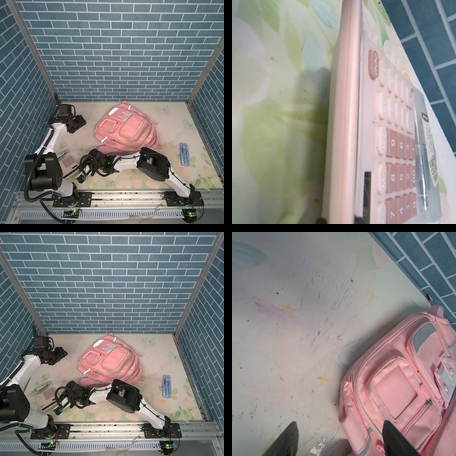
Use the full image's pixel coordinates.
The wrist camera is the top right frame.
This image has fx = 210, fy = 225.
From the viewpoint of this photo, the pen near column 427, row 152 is 223mm away.
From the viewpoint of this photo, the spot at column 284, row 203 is 109mm away.
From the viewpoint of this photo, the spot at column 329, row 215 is 82mm away.
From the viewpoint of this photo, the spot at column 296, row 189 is 117mm away.
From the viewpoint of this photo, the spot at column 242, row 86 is 105mm away.
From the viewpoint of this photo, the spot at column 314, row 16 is 161mm away.
